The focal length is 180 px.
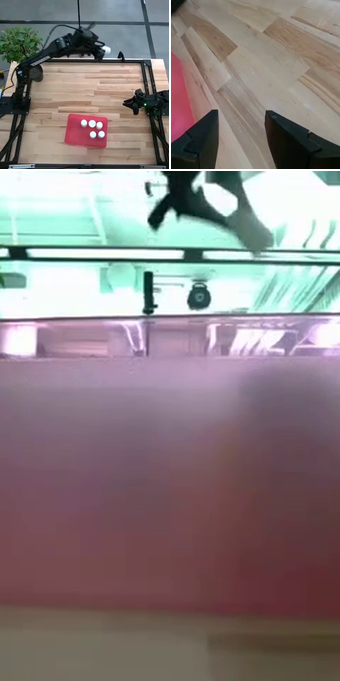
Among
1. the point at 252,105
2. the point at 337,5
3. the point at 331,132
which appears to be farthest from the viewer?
the point at 337,5

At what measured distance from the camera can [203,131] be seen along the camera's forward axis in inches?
2.84

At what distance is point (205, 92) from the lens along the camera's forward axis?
299 millimetres

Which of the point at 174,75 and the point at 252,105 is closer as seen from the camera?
the point at 252,105

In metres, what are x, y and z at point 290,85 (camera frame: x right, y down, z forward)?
(0.043, 0.001, 0.230)

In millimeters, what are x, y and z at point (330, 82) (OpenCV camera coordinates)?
(81, -2, 209)

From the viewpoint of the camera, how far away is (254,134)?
0.22m

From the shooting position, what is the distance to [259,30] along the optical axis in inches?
12.45

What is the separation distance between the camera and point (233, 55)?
1.031 feet

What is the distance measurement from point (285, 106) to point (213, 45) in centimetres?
22.3

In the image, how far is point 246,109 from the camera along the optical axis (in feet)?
0.79

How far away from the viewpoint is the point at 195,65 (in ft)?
1.18

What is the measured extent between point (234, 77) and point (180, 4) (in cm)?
50.8

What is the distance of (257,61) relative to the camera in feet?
0.92

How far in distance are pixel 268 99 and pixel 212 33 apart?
237 mm

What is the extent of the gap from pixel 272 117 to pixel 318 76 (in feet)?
0.47

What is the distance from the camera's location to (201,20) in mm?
459

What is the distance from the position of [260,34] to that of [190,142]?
271 millimetres

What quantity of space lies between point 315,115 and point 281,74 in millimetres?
74

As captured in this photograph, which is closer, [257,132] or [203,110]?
[257,132]

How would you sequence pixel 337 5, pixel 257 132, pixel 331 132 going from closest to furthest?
pixel 331 132, pixel 257 132, pixel 337 5

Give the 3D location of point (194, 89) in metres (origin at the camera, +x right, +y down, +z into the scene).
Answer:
(-0.116, 0.010, 0.319)

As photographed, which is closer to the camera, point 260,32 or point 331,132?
point 331,132
